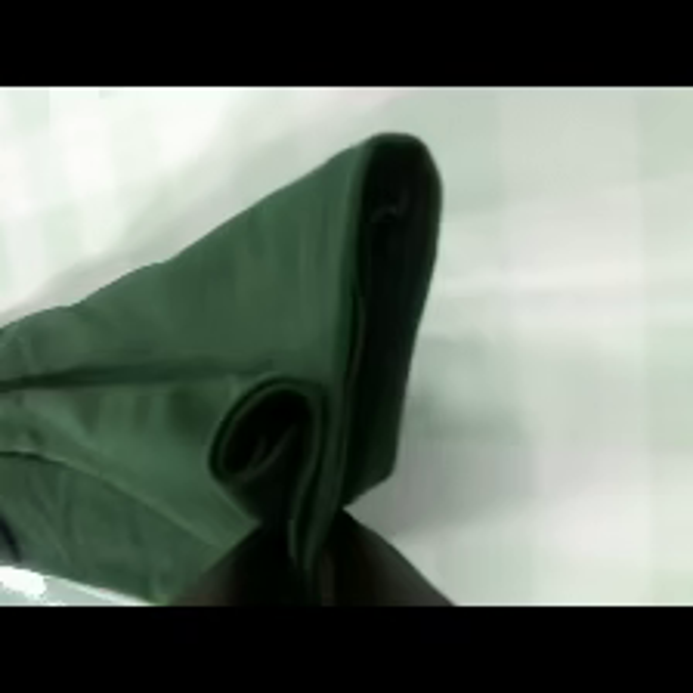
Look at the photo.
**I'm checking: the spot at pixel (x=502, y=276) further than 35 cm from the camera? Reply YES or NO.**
NO

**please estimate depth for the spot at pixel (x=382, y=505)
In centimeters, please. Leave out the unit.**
29.1

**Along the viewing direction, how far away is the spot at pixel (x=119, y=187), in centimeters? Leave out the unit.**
34.0

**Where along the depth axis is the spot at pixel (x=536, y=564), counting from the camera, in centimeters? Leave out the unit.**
25.4

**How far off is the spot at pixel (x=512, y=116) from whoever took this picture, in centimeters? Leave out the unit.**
21.2

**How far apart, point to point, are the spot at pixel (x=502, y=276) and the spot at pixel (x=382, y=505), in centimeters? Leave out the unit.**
10.9

